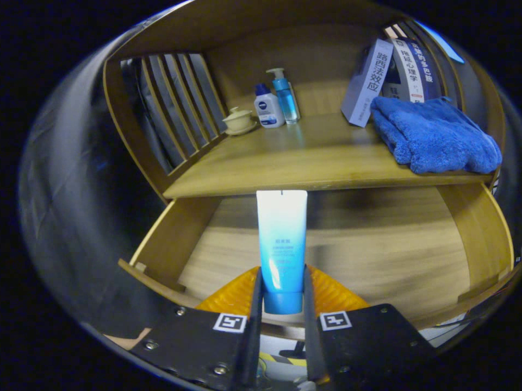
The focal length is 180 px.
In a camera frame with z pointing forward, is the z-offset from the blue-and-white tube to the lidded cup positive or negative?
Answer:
Positive.
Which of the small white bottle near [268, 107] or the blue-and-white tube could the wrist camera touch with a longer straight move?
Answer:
The small white bottle.
